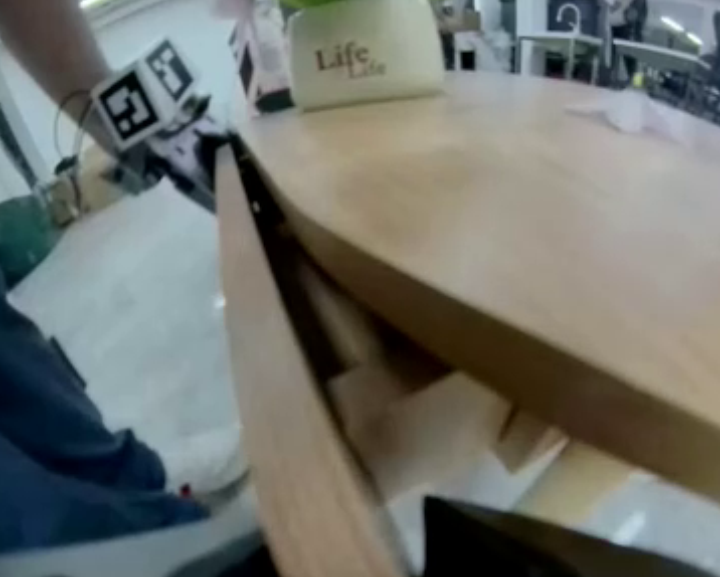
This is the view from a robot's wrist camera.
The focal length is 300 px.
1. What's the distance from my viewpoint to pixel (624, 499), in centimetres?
30.9 cm
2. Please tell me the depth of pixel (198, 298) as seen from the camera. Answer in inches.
36.4 in
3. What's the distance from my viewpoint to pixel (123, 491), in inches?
11.5 in
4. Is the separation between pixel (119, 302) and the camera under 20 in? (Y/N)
N
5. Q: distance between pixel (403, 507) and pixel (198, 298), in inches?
33.8 in
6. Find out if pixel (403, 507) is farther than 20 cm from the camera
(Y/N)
Y
